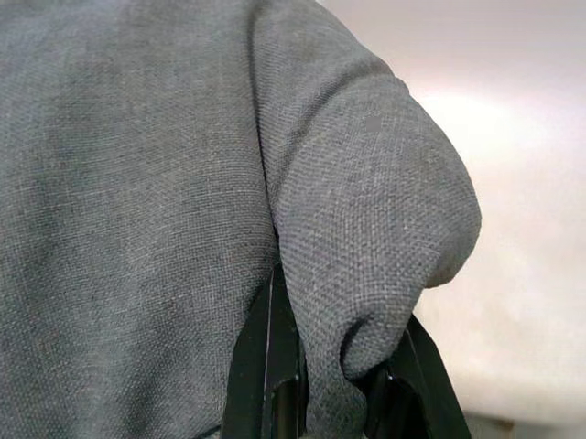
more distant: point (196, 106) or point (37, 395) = point (196, 106)
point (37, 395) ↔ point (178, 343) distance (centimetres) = 3
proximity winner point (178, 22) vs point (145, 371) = point (145, 371)
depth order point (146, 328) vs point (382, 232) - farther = point (146, 328)
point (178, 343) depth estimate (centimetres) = 9
